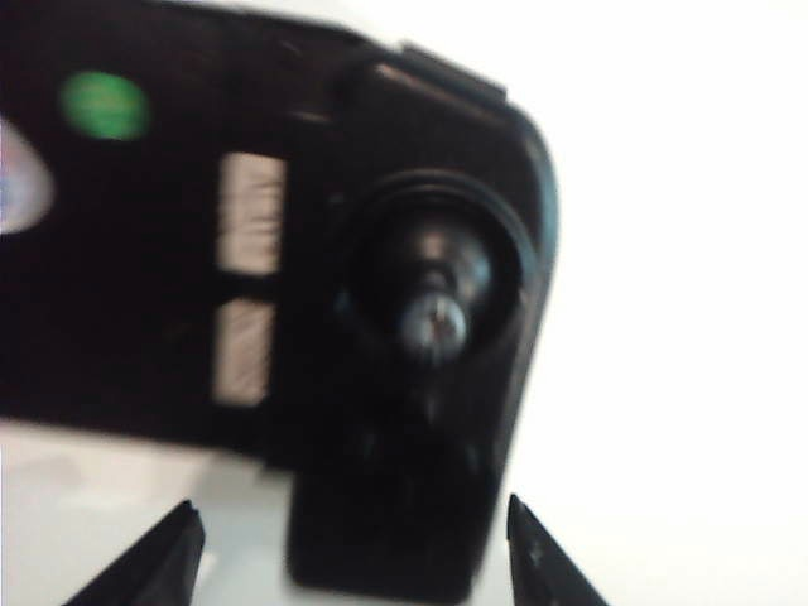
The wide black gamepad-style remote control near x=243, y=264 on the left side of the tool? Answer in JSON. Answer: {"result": true}
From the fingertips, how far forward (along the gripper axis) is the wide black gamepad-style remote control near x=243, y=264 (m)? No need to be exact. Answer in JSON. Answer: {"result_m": 0.03}
